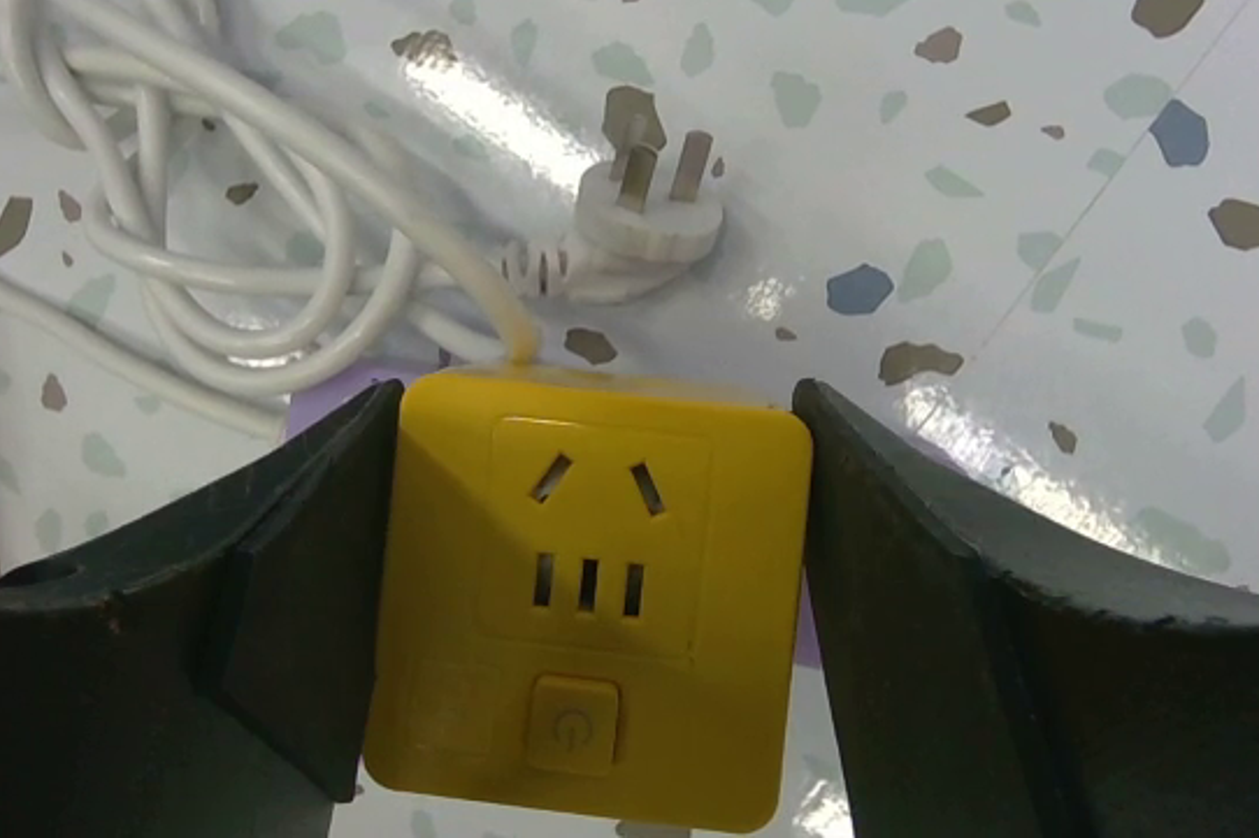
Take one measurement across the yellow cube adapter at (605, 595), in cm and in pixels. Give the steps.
Real span: about 5.5 cm
Edge pixels: (384, 572), (795, 616)
Apparent span = sqrt((795 - 384)^2 + (616 - 572)^2) = 413 px
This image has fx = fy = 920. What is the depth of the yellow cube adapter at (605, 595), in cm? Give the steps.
Depth = focal length * real span / apparent span = 920 * 5.5 / 413 = 12.3 cm
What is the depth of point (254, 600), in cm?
8.4
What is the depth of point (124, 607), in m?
0.06
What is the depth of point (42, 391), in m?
0.27
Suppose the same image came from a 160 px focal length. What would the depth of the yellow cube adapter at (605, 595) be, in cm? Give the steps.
Depth = focal length * real span / apparent span = 160 * 5.5 / 413 = 2.1 cm
